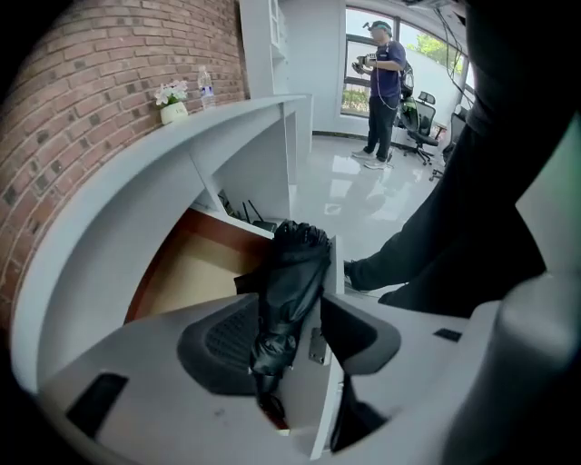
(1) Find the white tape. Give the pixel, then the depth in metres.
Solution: white tape not found
(2) how about the open drawer at [191, 272], is it farther than 0.3m from the camera
Return a boolean.
Solution: false
